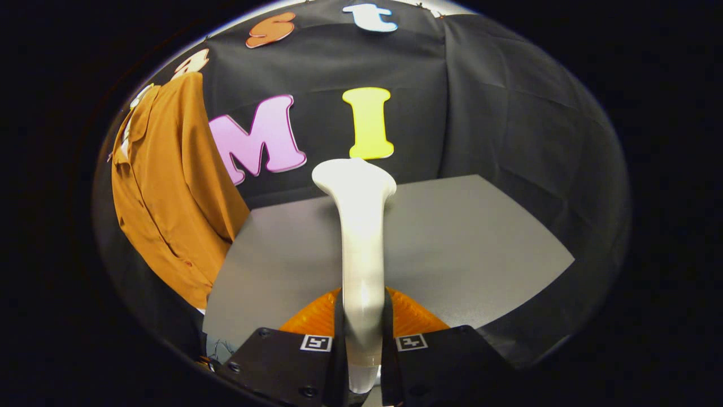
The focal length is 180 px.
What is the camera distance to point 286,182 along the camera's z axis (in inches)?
24.94

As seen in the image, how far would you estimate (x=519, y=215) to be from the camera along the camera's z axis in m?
0.222

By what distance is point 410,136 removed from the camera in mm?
633

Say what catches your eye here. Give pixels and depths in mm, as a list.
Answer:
- small square black-and-white tag [315,343]: 59 mm

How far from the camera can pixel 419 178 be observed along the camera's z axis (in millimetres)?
760

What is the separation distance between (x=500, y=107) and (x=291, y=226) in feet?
2.445

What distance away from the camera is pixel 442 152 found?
70.7cm

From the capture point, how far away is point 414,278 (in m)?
0.177

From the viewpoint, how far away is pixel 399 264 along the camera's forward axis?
196 mm

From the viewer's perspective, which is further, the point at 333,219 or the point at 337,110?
the point at 337,110

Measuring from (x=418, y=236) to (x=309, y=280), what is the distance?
14.6 centimetres

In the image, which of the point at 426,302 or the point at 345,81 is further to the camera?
the point at 345,81

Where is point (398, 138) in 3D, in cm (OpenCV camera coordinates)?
(11.9, -31.0, 62.8)

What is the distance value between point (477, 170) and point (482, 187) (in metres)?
0.395

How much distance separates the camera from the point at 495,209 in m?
0.248

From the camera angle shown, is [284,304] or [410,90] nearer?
[284,304]

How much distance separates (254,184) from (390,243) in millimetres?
608

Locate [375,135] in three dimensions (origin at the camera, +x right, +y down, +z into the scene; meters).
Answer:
(0.034, -0.309, 0.605)
